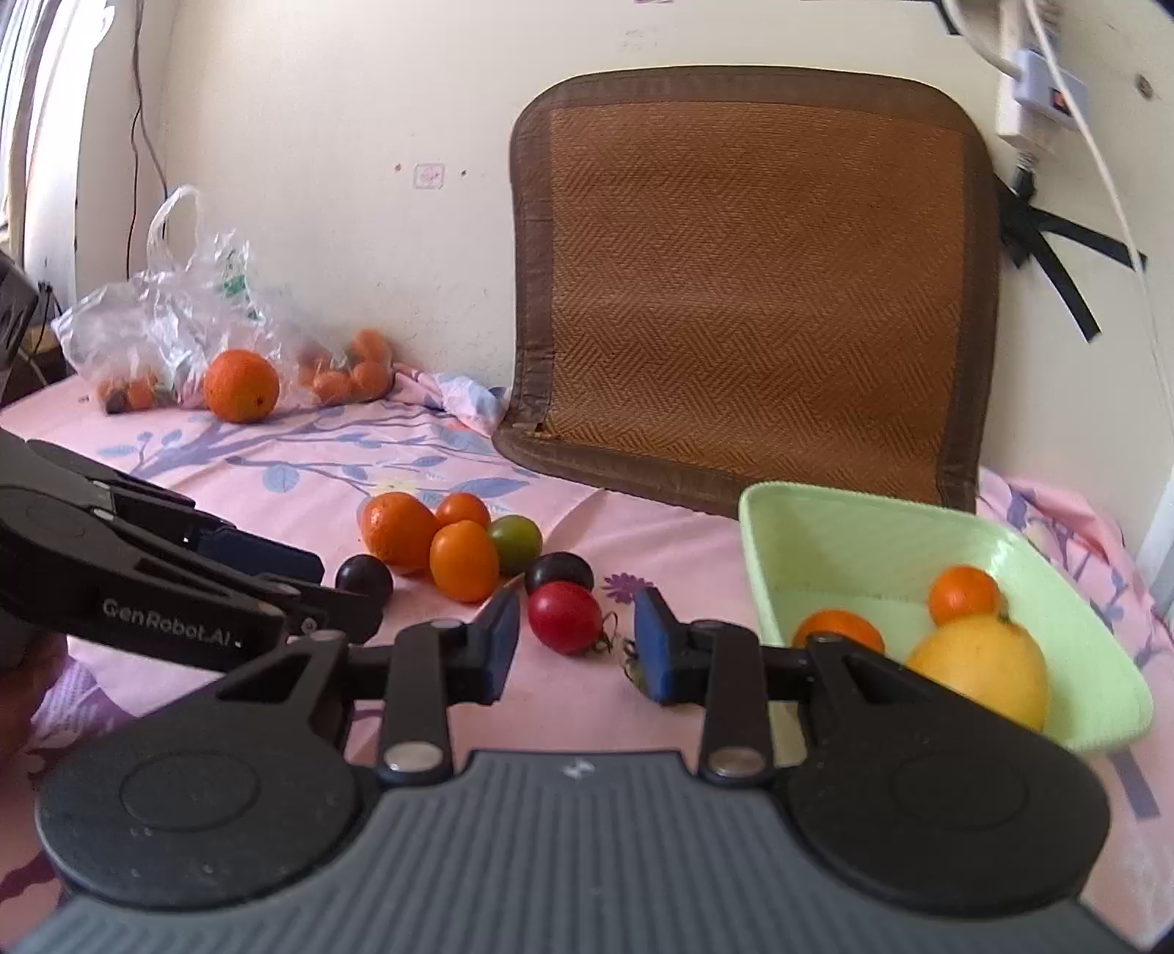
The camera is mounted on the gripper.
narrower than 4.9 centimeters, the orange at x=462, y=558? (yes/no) yes
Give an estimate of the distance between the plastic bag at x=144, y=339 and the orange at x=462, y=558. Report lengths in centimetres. It's about 47.6 centimeters.
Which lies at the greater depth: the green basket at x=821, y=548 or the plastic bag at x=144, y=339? My answer is the plastic bag.
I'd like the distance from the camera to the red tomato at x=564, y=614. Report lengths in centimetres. The red tomato at x=564, y=614 sits about 20.4 centimeters away.
